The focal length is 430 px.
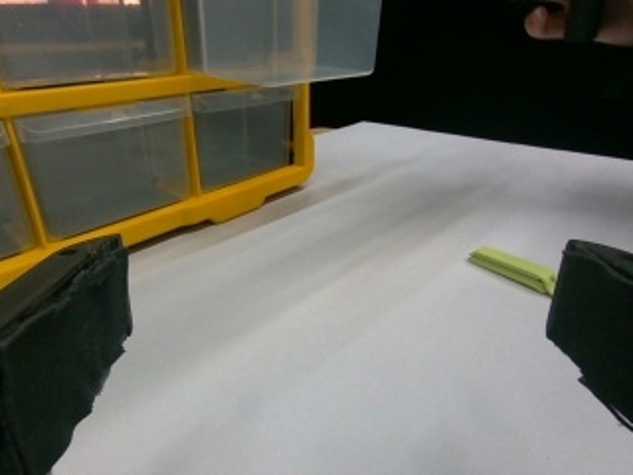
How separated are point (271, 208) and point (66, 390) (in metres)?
0.335

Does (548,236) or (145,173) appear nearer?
(145,173)

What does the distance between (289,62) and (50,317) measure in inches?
9.75

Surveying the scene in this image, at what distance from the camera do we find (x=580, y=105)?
59.0cm

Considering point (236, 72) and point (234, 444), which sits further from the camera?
point (236, 72)

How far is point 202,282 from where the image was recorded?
28.2cm

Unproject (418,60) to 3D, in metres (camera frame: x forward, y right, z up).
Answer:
(0.714, 0.167, 0.292)

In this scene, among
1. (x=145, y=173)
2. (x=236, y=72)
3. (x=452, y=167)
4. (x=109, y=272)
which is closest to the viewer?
(x=109, y=272)

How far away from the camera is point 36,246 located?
26.7 cm

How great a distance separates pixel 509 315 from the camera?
0.254 m

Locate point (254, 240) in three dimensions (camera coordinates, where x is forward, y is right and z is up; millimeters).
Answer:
(339, -50, -2)

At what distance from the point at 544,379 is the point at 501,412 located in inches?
1.37

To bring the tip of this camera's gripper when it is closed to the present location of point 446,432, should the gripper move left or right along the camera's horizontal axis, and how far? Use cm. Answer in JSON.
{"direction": "right", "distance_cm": 4.9}

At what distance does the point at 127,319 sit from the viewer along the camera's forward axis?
91 mm

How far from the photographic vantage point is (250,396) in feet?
0.639

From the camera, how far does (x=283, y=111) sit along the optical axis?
1.325 ft

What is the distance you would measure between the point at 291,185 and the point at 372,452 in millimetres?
291

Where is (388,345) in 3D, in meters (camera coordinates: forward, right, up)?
(0.228, 0.038, -0.057)

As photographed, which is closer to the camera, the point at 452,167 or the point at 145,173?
the point at 145,173

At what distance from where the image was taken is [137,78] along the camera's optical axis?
11.39 inches

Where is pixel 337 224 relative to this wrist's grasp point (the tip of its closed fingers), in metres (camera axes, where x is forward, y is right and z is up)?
(0.252, 0.012, 0.018)

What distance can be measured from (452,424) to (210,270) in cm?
18.2

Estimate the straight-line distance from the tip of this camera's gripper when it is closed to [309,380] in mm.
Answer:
109

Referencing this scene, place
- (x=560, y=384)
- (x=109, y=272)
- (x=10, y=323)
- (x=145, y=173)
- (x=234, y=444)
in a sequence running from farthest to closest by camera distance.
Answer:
1. (x=145, y=173)
2. (x=560, y=384)
3. (x=234, y=444)
4. (x=109, y=272)
5. (x=10, y=323)

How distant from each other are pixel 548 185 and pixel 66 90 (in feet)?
1.460

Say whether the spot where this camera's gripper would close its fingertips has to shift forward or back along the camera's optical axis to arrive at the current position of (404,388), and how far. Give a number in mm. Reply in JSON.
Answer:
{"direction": "forward", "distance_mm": 87}

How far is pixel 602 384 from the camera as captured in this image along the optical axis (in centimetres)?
8.4
